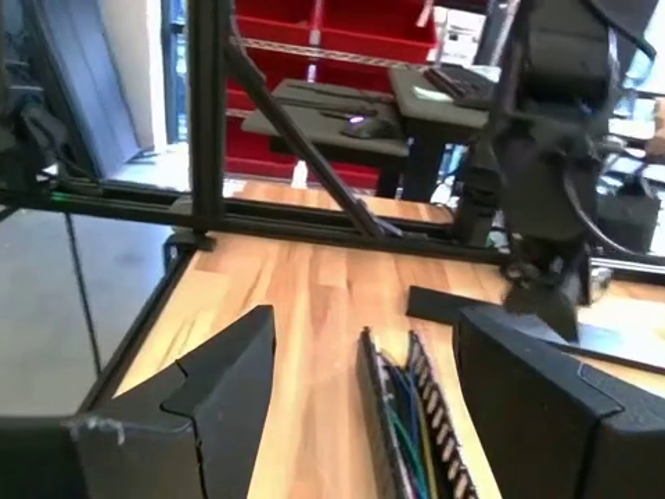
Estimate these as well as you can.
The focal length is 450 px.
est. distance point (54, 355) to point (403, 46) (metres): 1.89
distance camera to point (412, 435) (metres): 0.35
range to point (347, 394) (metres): 0.39
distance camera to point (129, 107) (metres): 2.87
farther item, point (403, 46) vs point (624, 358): point (403, 46)
